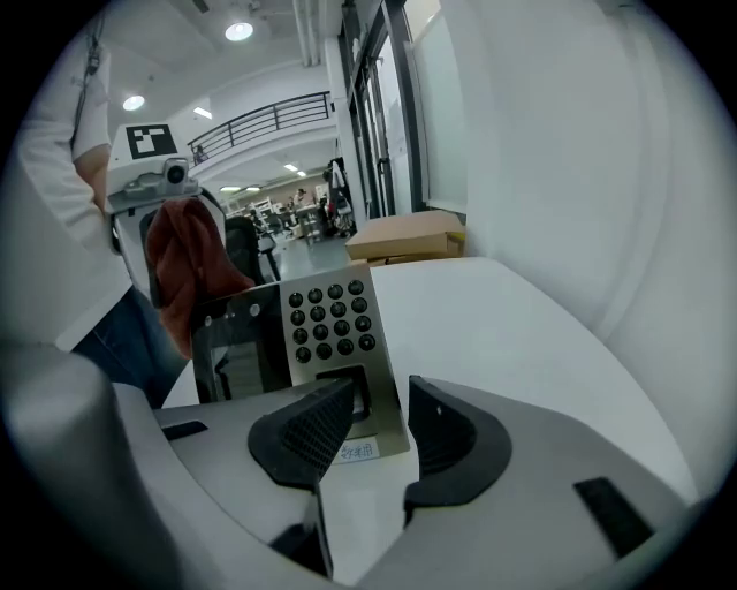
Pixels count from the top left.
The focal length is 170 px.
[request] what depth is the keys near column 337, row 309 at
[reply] 4.6 in, roughly.
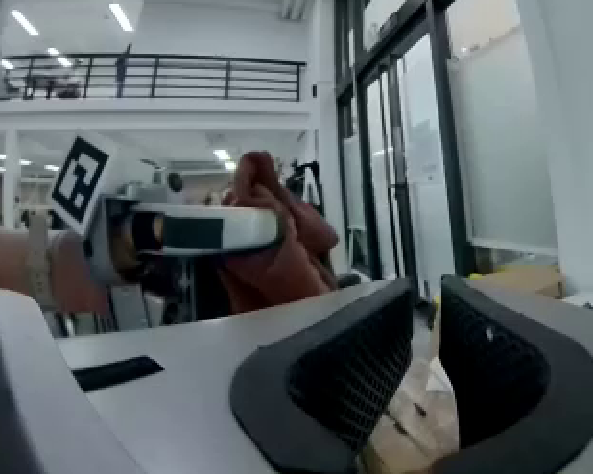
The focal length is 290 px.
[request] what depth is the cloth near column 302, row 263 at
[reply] 8.5 in, roughly.
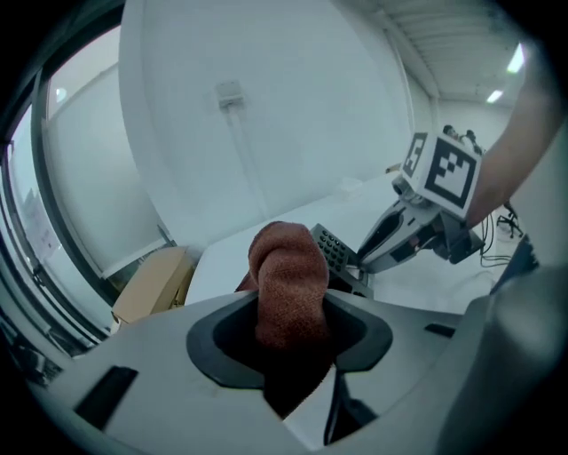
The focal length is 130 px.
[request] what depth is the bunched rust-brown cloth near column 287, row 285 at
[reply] 3.2 in, roughly.
